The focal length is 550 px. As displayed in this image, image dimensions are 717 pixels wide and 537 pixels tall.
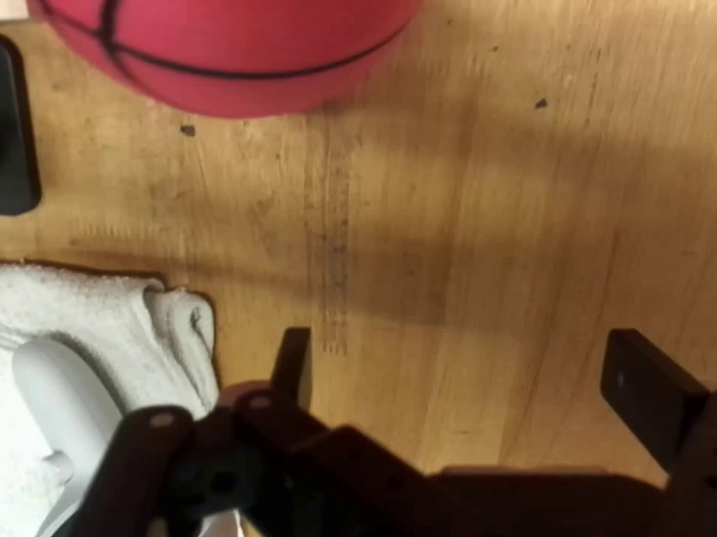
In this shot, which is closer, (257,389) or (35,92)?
(257,389)

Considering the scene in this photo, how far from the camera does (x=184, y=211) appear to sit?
0.797ft

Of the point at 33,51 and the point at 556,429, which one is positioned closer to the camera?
the point at 33,51

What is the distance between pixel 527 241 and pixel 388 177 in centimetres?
6.5

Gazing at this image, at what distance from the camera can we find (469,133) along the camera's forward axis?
0.723 ft

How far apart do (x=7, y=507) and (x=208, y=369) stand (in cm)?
15.2

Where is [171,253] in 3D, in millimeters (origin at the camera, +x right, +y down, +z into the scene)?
(-85, -7, 250)

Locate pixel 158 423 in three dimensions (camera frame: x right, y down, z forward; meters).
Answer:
(-0.038, 0.030, 0.105)

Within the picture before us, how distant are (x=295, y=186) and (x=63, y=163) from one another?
0.104 meters

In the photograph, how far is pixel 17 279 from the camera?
25.1cm

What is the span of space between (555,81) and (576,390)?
13.8cm

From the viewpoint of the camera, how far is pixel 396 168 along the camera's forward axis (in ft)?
0.747

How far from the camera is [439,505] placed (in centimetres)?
7.7

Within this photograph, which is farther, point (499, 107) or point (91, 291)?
point (91, 291)

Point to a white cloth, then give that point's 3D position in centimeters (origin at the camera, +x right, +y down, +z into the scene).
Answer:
(122,321), at (-10.5, 2.3, 24.4)

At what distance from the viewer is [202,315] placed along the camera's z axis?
0.255 metres

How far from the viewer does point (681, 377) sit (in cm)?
12.8

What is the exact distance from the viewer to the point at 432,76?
21.4cm
